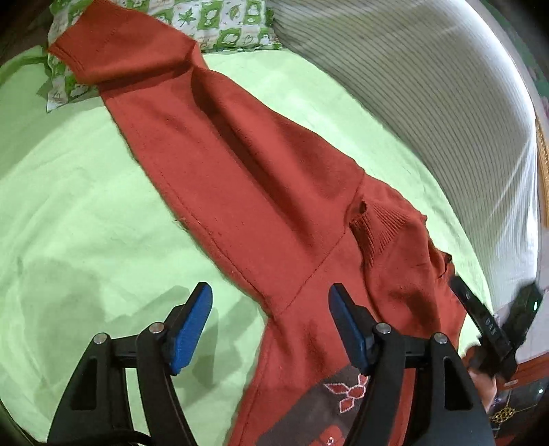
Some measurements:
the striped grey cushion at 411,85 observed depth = 27.1 cm
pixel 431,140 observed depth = 31.8 cm
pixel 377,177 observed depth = 25.5 cm
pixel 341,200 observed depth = 20.0 cm
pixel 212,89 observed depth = 16.9 cm
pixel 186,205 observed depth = 14.6 cm
